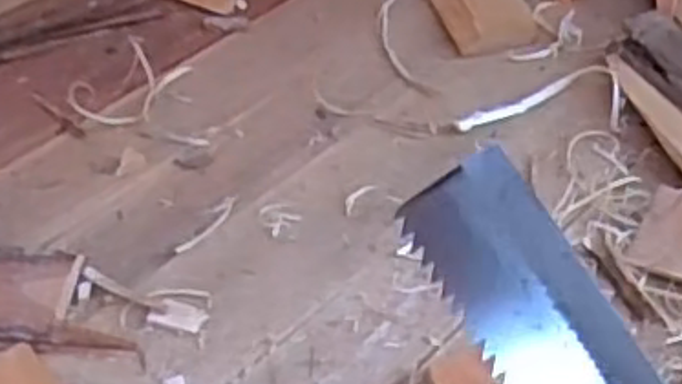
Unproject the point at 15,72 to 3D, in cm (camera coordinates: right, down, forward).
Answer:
(-29.1, -10.7, 98.8)

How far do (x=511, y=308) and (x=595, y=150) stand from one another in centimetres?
65.8

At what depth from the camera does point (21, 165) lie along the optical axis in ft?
2.995

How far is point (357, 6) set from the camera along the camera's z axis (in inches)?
41.31

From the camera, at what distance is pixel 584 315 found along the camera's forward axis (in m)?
0.262

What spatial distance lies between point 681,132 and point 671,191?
2.39 inches

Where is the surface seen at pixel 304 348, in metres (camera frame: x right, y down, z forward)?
(-0.026, 0.118, 0.778)

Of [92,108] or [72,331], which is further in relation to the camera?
[92,108]

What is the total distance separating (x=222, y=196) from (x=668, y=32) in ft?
1.418

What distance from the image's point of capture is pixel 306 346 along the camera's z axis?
779 millimetres

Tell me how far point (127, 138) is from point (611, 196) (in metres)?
0.422

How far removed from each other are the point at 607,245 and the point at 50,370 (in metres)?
0.433

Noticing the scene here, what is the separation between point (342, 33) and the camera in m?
1.023

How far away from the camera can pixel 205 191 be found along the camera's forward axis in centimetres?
89.9

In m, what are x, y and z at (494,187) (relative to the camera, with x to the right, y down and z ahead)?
(0.042, -0.001, 0.276)

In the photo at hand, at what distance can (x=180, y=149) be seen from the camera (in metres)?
0.928

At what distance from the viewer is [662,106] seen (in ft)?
2.896

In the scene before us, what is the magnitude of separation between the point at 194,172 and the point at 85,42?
19.3 cm

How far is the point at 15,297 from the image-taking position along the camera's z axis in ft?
2.616

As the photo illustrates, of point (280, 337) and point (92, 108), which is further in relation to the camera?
point (92, 108)
